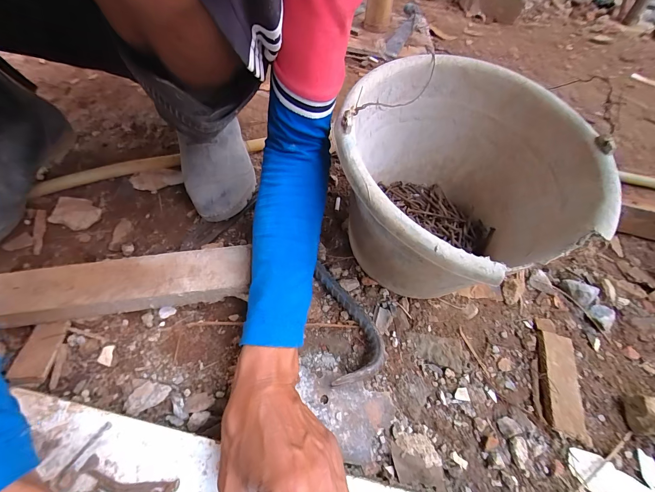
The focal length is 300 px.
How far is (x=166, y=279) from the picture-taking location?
34.3 centimetres

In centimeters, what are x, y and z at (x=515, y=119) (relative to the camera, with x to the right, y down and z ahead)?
(23.4, -15.7, 37.4)

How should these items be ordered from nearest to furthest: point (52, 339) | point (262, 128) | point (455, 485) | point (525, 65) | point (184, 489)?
point (184, 489) < point (455, 485) < point (52, 339) < point (262, 128) < point (525, 65)

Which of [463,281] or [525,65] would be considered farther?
[525,65]

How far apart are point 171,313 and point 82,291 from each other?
95 mm

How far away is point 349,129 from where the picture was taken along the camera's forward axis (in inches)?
10.56

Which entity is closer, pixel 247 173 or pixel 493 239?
pixel 493 239

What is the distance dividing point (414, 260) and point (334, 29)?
0.209 metres

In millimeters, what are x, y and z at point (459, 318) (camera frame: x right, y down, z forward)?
(178, 99, 408)

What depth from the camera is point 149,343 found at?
349 millimetres

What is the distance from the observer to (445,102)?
0.392 m

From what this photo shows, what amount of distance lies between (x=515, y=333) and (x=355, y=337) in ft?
0.723

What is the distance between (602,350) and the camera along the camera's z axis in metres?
0.400

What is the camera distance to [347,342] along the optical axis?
1.198 feet

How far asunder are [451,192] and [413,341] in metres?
0.234

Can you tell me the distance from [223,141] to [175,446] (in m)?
0.386

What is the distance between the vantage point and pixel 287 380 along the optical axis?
0.256 metres

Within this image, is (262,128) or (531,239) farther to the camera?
(262,128)

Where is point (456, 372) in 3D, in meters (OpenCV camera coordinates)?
(0.155, 0.152, 0.362)

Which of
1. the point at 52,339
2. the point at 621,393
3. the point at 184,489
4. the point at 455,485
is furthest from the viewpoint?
the point at 621,393

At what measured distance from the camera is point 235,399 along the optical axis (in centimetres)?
23.4

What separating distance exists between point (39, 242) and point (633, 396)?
78.0 centimetres

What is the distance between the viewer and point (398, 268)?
0.334m
